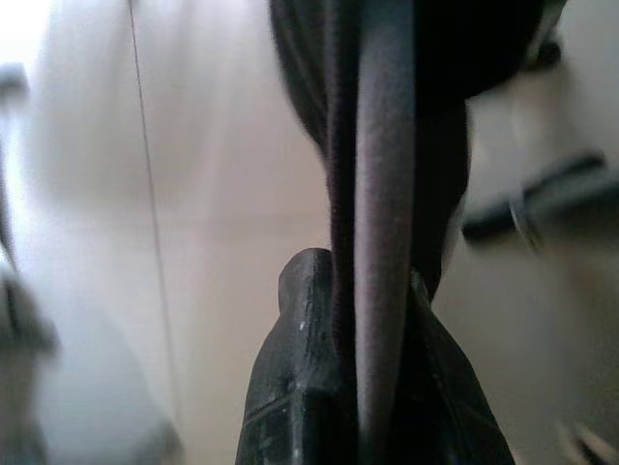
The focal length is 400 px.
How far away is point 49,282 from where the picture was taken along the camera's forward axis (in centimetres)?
99.8

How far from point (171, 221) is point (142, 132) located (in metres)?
0.218

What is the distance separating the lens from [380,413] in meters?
0.057

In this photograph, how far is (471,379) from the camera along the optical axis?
0.206 feet

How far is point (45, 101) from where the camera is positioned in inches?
38.08

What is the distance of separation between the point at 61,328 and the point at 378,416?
1.157m

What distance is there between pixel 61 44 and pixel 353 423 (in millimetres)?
1177

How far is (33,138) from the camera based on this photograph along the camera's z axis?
3.236ft

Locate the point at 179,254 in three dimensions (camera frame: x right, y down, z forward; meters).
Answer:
(-0.295, 0.049, 0.890)

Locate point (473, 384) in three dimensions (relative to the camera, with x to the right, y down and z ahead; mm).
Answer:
(26, 24, 62)

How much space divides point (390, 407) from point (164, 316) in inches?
36.65

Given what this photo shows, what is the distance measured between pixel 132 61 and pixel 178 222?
38.6 cm

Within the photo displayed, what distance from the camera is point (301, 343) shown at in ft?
0.203

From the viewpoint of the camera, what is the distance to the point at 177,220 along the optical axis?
889 mm

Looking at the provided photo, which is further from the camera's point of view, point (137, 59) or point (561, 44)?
point (137, 59)

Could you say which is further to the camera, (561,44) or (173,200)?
(173,200)

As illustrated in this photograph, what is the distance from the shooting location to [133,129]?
2.972 ft

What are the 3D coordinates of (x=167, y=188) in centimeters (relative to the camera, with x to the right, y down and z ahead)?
(-32.2, -10.1, 89.2)

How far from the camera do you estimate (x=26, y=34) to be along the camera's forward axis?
969mm

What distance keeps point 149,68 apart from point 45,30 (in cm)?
31.1
